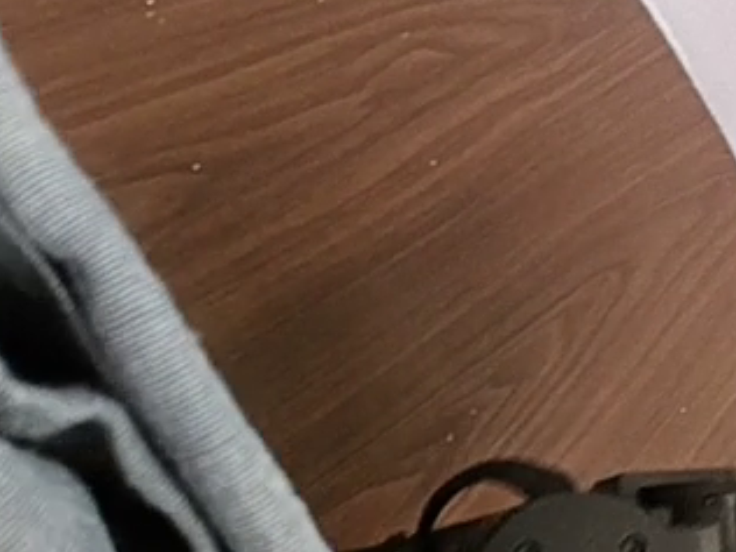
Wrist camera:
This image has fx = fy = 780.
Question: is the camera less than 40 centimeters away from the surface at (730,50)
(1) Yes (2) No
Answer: (2) No

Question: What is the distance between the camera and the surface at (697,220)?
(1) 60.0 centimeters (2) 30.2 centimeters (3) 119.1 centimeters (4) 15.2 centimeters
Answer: (1) 60.0 centimeters

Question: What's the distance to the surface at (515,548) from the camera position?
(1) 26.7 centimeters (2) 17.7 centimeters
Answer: (2) 17.7 centimeters

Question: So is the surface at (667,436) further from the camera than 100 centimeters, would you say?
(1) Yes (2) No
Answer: (2) No

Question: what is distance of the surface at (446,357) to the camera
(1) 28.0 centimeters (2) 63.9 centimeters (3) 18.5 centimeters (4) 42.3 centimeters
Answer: (4) 42.3 centimeters

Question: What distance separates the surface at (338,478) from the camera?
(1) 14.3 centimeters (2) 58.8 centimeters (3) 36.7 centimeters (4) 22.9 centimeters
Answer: (3) 36.7 centimeters

